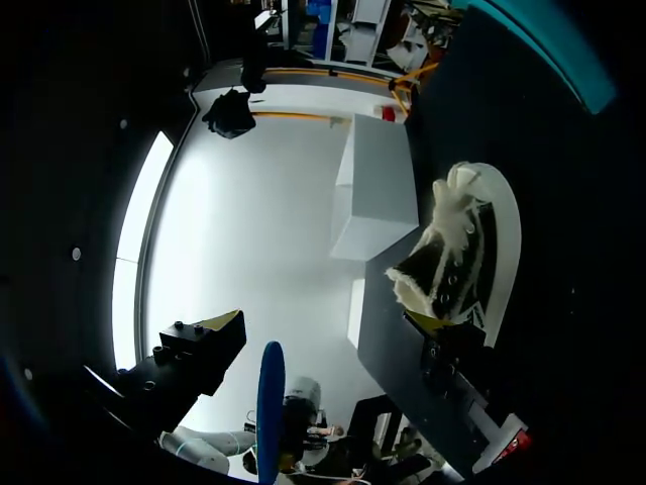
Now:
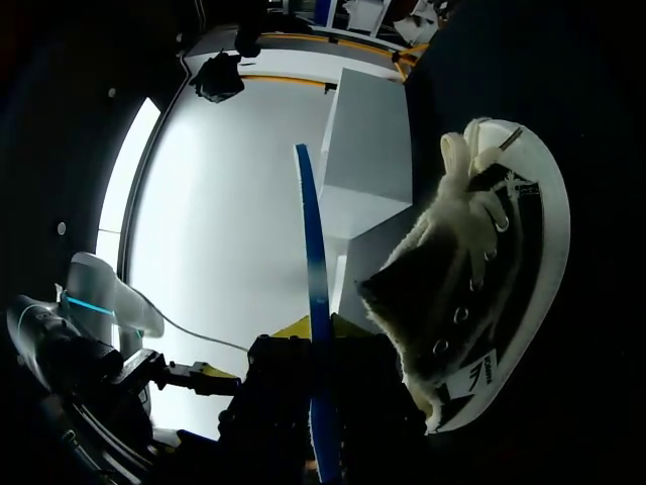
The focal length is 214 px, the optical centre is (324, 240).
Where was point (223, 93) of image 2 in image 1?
[236, 130]
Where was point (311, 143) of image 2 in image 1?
[320, 176]
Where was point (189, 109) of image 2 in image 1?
[201, 145]
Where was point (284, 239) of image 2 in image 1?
[300, 269]
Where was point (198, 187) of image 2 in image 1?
[214, 220]
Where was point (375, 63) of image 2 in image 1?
[374, 92]
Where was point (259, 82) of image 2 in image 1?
[268, 118]
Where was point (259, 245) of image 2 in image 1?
[277, 274]
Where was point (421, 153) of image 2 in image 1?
[423, 185]
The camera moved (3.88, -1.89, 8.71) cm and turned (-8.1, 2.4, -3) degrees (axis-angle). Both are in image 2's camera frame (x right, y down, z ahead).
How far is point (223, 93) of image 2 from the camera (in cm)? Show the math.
Same point in image 1: (236, 130)
Lens distortion: too large to triangulate
Depth ≈ 101.7 cm
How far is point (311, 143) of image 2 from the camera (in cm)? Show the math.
Same point in image 1: (320, 176)
Lens distortion: too large to triangulate
Depth ≈ 160.8 cm
